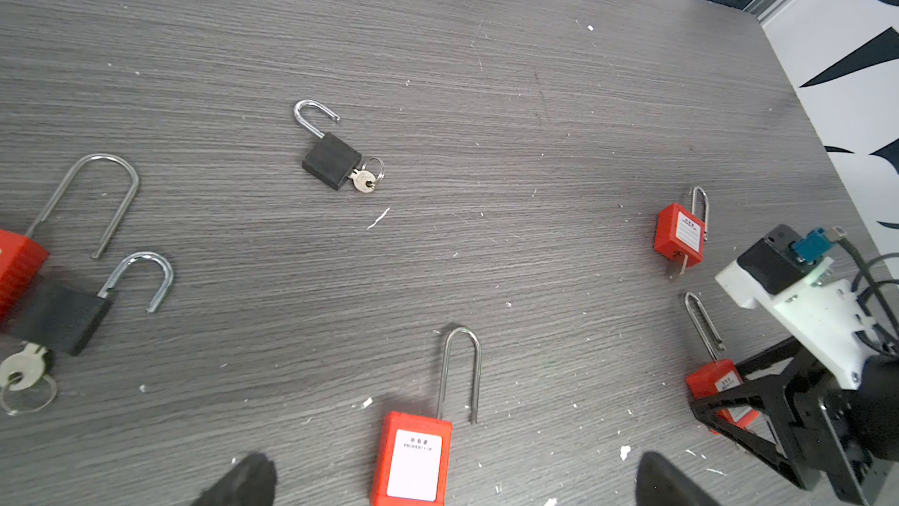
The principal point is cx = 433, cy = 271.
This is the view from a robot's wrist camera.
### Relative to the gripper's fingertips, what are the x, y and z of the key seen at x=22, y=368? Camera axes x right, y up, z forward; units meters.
(-0.201, 0.003, 0.085)

